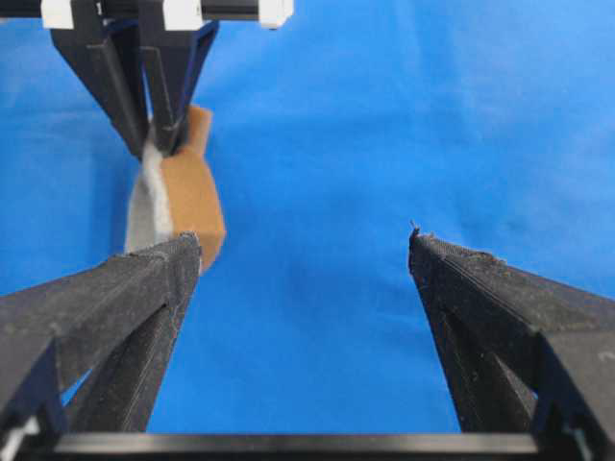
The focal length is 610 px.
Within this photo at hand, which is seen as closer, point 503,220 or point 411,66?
point 503,220

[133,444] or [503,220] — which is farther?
[503,220]

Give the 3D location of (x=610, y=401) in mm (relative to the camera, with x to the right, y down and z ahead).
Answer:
(44, 25, 85)

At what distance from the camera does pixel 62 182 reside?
1.153 feet

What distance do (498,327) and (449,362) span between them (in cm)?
3.3

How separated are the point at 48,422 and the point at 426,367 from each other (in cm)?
22.1

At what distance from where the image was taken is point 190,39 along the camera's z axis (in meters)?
0.236

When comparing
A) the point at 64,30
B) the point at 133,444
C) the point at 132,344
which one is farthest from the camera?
the point at 64,30

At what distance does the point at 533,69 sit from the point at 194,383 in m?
0.271

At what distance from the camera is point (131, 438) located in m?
0.080

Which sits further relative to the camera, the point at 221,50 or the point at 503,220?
the point at 221,50

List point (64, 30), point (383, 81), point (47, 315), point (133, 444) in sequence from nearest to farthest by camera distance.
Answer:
point (133, 444), point (47, 315), point (64, 30), point (383, 81)

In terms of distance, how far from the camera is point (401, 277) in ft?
1.013

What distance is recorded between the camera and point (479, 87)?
1.207ft

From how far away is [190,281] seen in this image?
15.9cm

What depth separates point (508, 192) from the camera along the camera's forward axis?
0.331 meters

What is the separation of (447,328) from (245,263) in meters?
0.189

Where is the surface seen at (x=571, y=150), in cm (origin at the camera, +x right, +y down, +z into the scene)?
(15.4, -4.3, 34.2)

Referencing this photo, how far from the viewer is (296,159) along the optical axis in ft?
1.144

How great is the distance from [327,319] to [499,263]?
0.176 m

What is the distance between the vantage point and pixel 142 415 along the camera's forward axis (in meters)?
0.129

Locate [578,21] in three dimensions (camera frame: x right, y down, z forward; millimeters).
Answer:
(181, -131, 389)

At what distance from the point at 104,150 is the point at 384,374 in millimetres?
207
